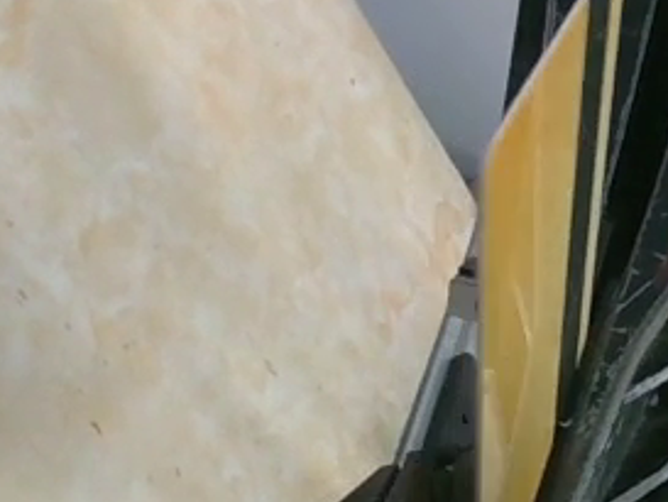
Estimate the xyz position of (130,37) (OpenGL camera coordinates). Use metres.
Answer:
(-0.079, 0.086, -0.474)

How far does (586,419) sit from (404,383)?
387mm

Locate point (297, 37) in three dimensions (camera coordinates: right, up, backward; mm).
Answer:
(-16, 112, -593)

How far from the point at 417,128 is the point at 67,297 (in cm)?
34.0

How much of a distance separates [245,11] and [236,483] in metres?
0.249

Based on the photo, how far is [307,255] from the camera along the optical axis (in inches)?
20.54

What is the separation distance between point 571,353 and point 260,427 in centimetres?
29.0

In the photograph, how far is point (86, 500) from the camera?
14.15 inches

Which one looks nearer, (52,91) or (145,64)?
(52,91)

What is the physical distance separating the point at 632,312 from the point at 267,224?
0.338 meters

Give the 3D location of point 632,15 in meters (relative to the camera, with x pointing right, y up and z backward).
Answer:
(0.055, 0.043, -0.191)

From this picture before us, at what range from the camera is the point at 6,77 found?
405 millimetres

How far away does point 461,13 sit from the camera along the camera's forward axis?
2.323ft

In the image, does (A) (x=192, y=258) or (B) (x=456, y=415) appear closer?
(A) (x=192, y=258)

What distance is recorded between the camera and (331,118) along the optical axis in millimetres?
591

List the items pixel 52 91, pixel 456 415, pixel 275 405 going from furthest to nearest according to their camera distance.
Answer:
1. pixel 456 415
2. pixel 275 405
3. pixel 52 91

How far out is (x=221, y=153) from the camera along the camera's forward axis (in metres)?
0.495

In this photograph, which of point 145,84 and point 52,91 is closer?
point 52,91

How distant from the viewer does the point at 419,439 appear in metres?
0.533

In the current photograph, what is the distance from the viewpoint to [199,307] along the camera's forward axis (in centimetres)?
44.2

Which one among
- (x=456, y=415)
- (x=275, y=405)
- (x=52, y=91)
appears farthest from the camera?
(x=456, y=415)

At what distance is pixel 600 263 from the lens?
181mm

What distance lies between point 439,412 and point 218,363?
0.160 meters
